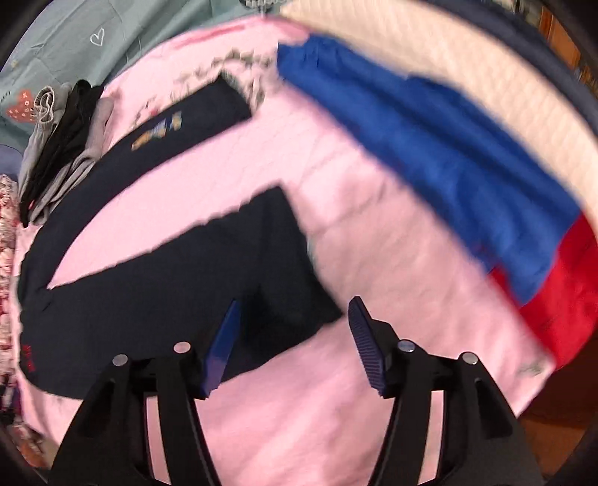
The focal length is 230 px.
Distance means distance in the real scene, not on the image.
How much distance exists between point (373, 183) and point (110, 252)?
300 mm

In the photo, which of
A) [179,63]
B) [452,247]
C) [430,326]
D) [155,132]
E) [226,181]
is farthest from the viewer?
[179,63]

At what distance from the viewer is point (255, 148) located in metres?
0.23

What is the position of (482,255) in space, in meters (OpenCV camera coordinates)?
(0.156, 0.010, 0.146)

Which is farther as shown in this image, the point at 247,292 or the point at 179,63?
the point at 179,63

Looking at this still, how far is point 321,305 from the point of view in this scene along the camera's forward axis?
0.515 feet

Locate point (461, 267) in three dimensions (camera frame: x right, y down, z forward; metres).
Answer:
(0.136, 0.020, 0.154)

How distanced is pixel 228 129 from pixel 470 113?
27.8cm

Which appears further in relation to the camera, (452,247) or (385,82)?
(385,82)

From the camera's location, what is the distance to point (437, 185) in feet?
0.57

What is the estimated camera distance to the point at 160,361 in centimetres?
6.2

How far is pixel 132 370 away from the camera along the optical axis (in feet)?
0.19

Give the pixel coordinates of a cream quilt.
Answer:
[449,64]

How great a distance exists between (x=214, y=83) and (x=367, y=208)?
28.2cm

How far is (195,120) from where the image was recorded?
24.0 centimetres

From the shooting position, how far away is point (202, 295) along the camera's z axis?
0.17 metres

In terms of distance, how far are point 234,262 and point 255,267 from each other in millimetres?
19

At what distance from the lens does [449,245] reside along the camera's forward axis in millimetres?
163
